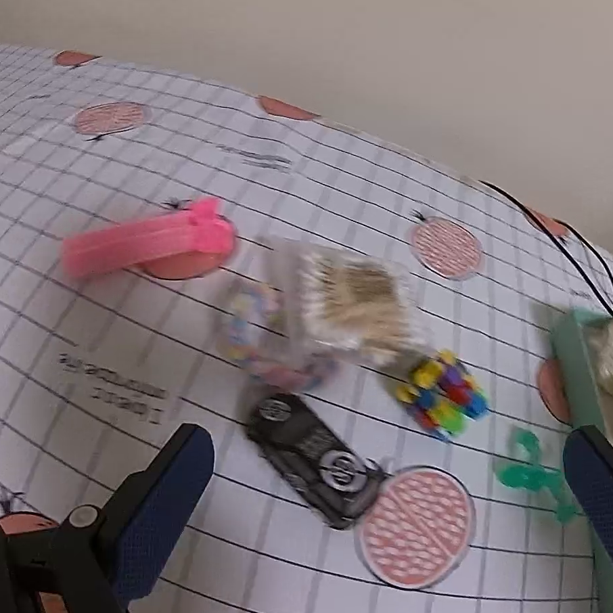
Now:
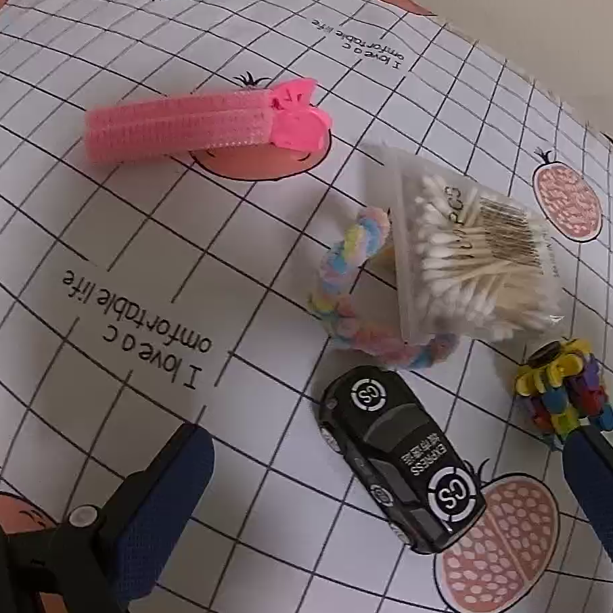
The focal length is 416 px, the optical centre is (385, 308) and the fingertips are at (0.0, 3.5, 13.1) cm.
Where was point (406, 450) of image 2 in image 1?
[301, 441]
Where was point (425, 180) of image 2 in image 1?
[303, 257]
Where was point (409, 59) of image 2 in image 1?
[297, 162]
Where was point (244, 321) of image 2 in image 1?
[187, 374]
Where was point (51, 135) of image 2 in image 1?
[35, 259]
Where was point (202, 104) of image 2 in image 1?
[143, 228]
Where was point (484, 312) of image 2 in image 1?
[356, 343]
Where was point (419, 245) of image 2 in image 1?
[299, 303]
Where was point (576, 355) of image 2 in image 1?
[437, 361]
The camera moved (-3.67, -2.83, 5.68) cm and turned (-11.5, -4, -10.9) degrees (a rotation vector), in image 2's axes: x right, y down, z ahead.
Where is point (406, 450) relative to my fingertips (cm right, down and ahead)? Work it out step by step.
In image 1: (301, 441)
Lens distortion: small
Without the rotation = (301, 441) rotated by (11.5, 4, 10.9) degrees = (319, 338)
Parallax in y = 338 - 450 = -112 px
Pixels from centre = 338 - 308 = 30 px
Depth = (focal length * move down - pixels from centre * move ahead) / parallax = (416 * (-2.83) - 30 * 5.68) / (-112) = (-1177.28 - 170.4) / (-112) = -1347.68 / (-112) = 12.0 cm
Right of the camera: about 0.6 cm
Down from the camera: about 4.3 cm
From the fingertips = (right, down, depth) - fingertips = (0.6, 4.3, 12.0) - (0.0, 3.5, 13.1) = (0.6, 0.8, -1.1) cm
If I closed now, would that point be between the fingertips? yes
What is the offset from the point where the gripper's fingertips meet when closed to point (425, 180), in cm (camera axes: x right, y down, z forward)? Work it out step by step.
In image 1: (303, 257)
Lens distortion: small
Without the rotation = (303, 257) rotated by (11.5, 4, 10.9) degrees = (349, 158)
Parallax in x = 349 - 425 = -76 px
Pixels from centre = 349 - 385 = -36 px
Depth = (focal length * move right - pixels from centre * move ahead) / parallax = (416 * (-3.67) - (-36) * 5.68) / (-76) = (-1526.72 - (-204.48)) / (-76) = -1322.24 / (-76) = 17.4 cm
Right of the camera: about 1.7 cm
Down from the camera: about -5.6 cm
From the fingertips = (right, down, depth) - fingertips = (1.7, -5.6, 17.4) - (0.0, 3.5, 13.1) = (1.7, -9.1, 4.3) cm
If I closed now, would that point be between the fingertips? no
